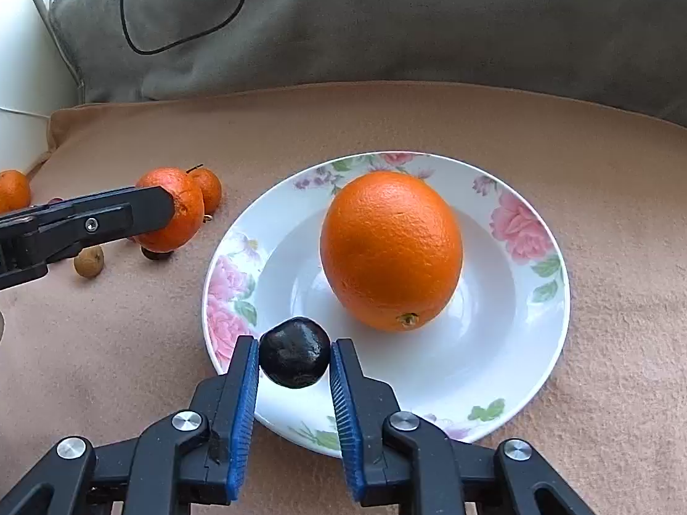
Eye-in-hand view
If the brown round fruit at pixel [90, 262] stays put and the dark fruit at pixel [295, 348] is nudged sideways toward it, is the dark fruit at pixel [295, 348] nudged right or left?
left

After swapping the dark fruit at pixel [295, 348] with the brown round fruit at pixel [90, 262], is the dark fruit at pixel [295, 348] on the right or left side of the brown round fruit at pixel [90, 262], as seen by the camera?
left

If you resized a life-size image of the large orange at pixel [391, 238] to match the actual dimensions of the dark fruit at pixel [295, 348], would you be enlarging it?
no

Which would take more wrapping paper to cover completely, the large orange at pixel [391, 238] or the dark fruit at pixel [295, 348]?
the large orange

